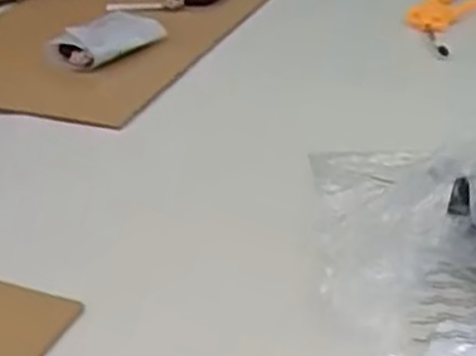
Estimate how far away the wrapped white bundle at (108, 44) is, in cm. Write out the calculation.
Edges: (56, 56), (158, 20)
Actual size ~ 14.0 cm
Apparent size = sqrt((158 - 56)**2 + (56 - 20)**2) = 108 px
Focal length ~ 830 px
Depth = focal length * actual size / apparent size = 830 * 14.0 / 108 = 107.6 cm
